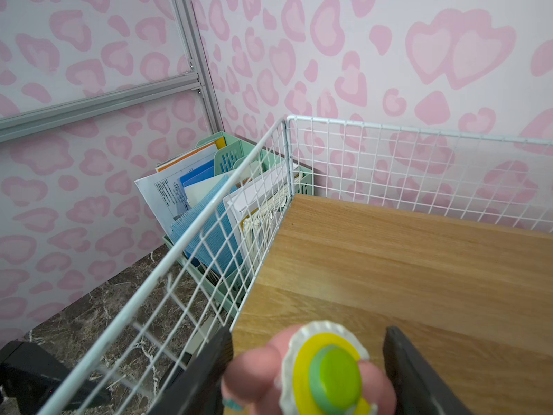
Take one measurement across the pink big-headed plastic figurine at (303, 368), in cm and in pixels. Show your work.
True size ≈ 5.0 cm
Edge pixels: (227, 368), (377, 368)
Apparent size = 377 - 227 = 150 px
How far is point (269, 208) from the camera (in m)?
0.440
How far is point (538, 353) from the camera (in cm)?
12.3
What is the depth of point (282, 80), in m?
0.488
